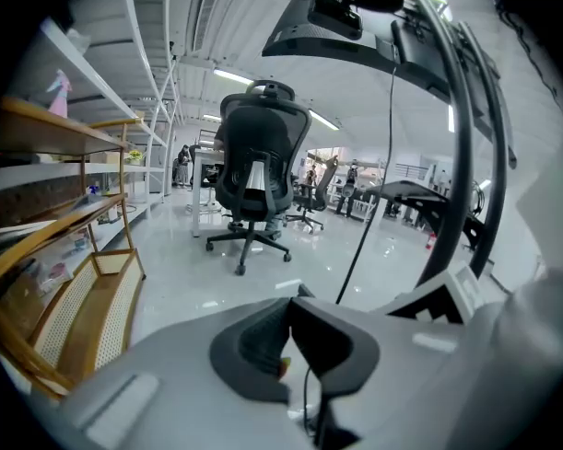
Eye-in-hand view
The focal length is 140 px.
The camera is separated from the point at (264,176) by 723 millimetres.
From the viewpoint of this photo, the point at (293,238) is 1502 millimetres away.
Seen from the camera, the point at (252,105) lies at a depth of 587 millimetres.
